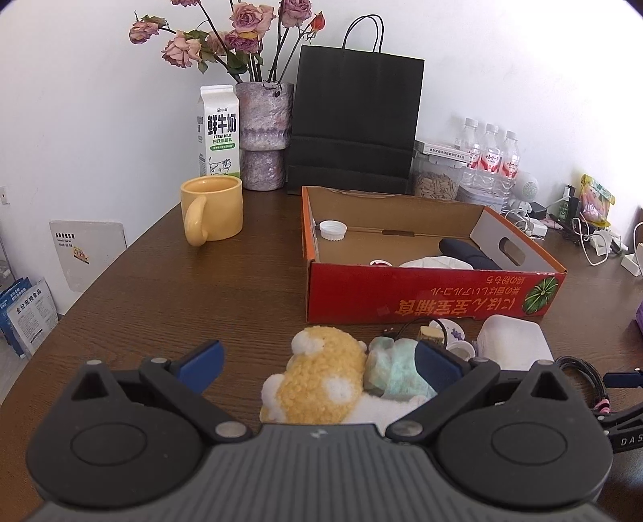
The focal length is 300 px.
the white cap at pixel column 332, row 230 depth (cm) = 44.2
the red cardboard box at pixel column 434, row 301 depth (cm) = 28.2
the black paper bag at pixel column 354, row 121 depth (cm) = 54.7
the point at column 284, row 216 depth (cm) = 51.9
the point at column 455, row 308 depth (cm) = 29.0
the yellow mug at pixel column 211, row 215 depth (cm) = 39.5
